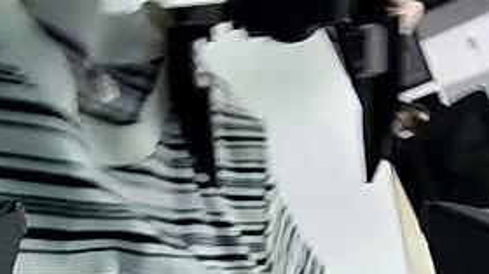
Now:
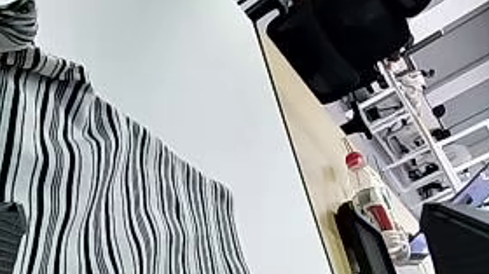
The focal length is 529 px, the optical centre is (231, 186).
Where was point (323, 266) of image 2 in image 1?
out of view
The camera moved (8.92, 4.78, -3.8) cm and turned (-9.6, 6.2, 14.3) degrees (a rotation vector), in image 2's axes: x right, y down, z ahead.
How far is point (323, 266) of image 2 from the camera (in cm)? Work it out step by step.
In image 1: out of view, so can't triangulate
Depth by eye ≈ 60.5 cm
